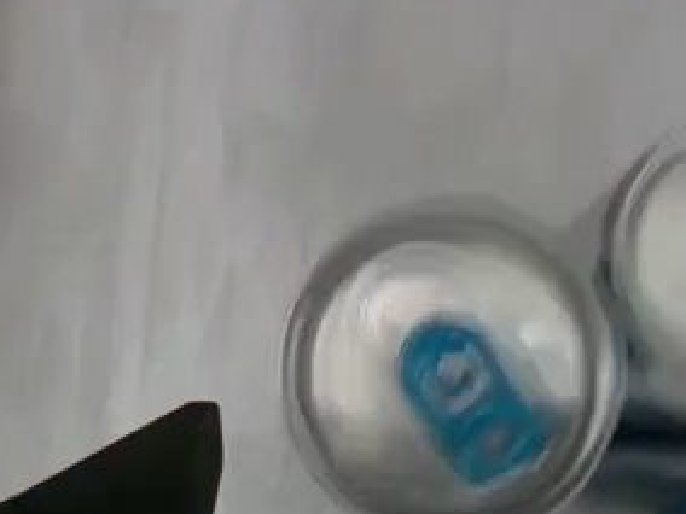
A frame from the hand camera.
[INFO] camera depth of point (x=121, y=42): 279 mm
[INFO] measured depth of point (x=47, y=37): 279 mm
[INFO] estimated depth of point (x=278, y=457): 249 mm
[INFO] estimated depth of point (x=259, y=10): 280 mm
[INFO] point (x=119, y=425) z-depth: 252 mm
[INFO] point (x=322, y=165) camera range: 268 mm
